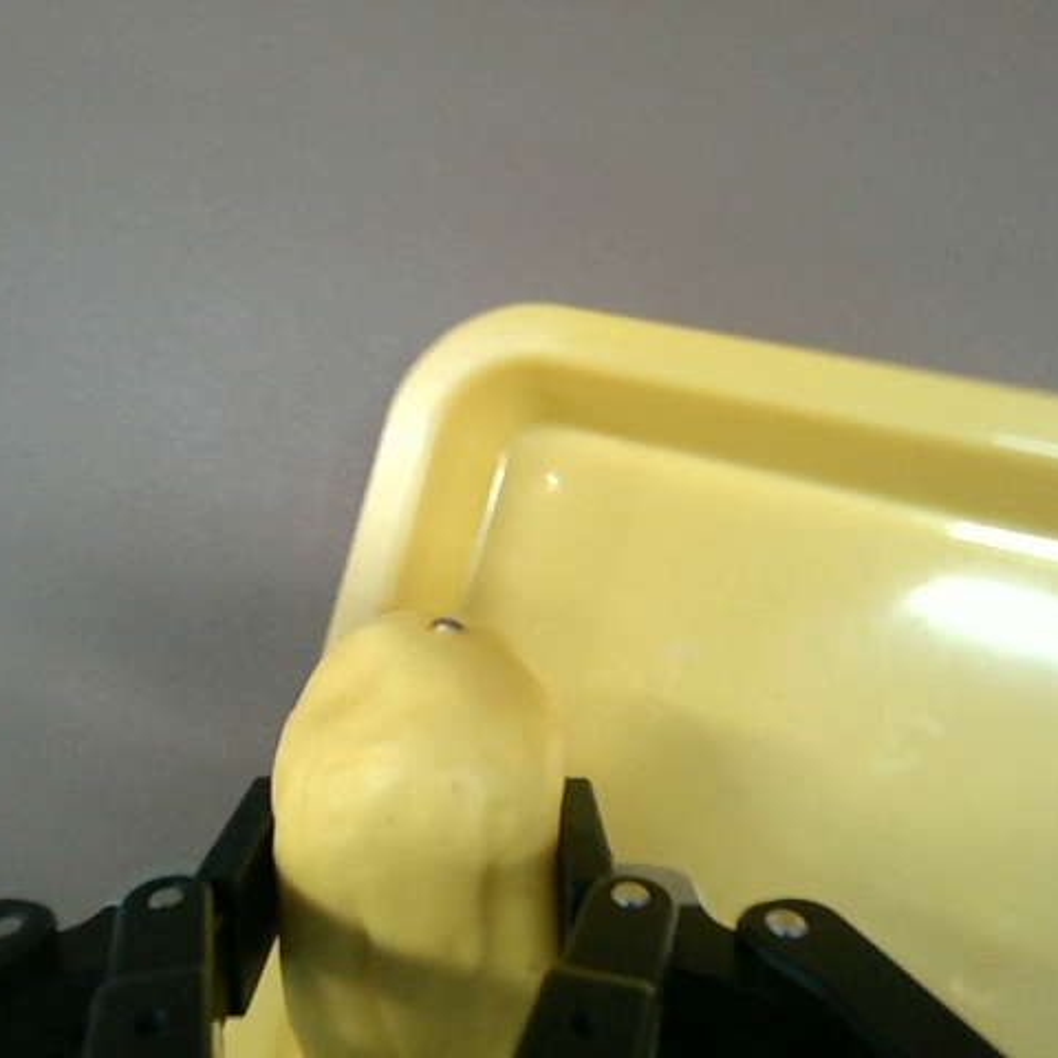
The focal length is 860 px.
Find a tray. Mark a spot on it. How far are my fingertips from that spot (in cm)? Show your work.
Where the fingertips would meet: pixel (422, 861), depth: about 16.4 cm
Tray: pixel (845, 607), depth: about 21.0 cm
Forward = object depth - fingertip depth = 21.0 - 16.4 = 4.6 cm
Right of the fingertips: about 10.1 cm
Down from the fingertips: about -4.5 cm
Distance = sqrt(forward^2 + right^2 + down^2) = sqrt(4.6^2 + 10.1^2 + (-4.5)^2) = 12.0 cm
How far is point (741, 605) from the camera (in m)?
0.217
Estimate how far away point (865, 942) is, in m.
0.104
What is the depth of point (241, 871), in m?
0.127
